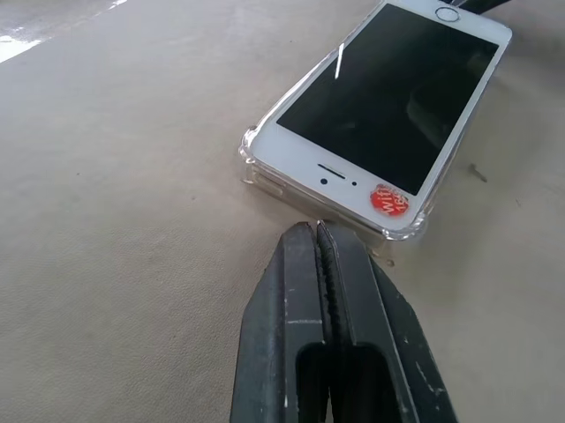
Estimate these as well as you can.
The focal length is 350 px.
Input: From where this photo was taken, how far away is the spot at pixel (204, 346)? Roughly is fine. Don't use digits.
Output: nine centimetres
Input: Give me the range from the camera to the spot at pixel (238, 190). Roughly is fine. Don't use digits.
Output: eleven centimetres
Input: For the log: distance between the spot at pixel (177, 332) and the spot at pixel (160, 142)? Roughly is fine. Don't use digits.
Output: six centimetres
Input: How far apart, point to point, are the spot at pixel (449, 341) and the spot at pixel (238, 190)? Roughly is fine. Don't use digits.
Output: eight centimetres
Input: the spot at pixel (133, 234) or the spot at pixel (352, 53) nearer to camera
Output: the spot at pixel (133, 234)
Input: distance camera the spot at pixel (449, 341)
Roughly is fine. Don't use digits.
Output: nine centimetres
